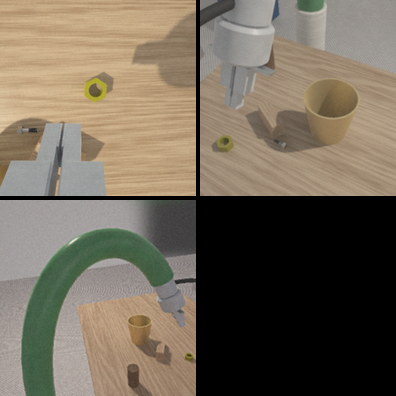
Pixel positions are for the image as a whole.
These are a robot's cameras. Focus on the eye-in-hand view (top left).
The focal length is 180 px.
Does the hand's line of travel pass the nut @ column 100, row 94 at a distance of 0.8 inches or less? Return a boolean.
false

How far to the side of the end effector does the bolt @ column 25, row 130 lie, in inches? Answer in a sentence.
The off-center distance of the bolt @ column 25, row 130 from the gripper centerline is 2.3 inches left.

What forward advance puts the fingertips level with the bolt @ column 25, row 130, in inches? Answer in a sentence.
The along-axis distance from the fingertips to the bolt @ column 25, row 130 works out to 3.2 inches.

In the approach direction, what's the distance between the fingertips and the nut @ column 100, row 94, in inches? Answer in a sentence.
Projected onto the approach axis, the distance from the fingertips to the nut @ column 100, row 94 comes to 4.0 inches.

